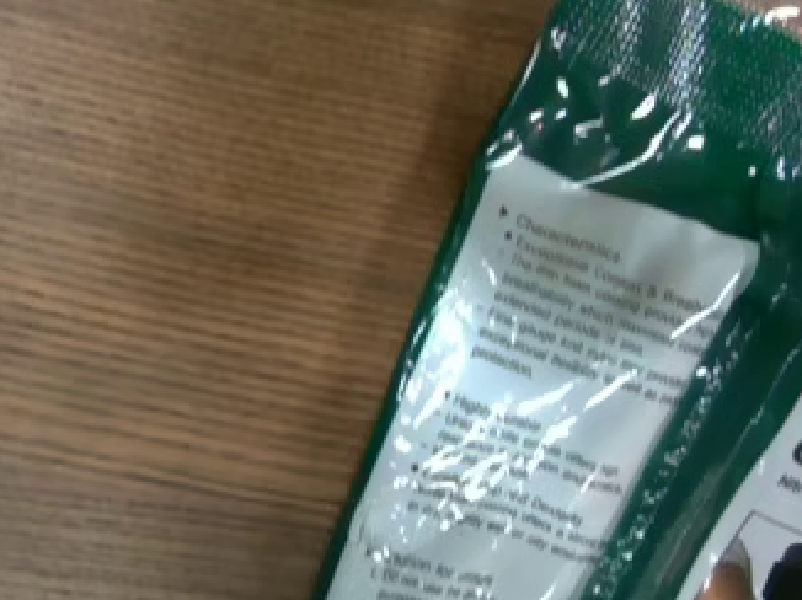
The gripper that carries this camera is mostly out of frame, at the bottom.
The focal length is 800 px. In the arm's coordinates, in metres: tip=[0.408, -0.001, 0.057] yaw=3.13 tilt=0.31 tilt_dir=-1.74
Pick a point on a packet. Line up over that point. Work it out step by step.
Packet: pixel (766, 266)
Spot straight below the gripper: (327, 429)
Error right in the image ~ 0.082 m
Error up in the image ~ 0.035 m
Image right, in the arm's axes = (cos(yaw), sin(yaw)) = (cos(3.13), sin(3.13)) = (-1.000, 0.012)
Image up, in the arm's axes = (-sin(yaw), cos(yaw)) = (-0.012, -1.000)
Move = error right * image right + error up * image up = 0.082 * (-1.000, 0.012) + 0.035 * (-0.012, -1.000) = (-0.082, -0.034) m
Target = tip + move = (0.408, -0.001) + (-0.082, -0.034) = (0.326, -0.035) m
Distance to move = sqrt((-0.082)**2 + (-0.034)**2) = 0.089 m
Lined up already (within 0.02 m)? 0.089 >= 0.02, so no
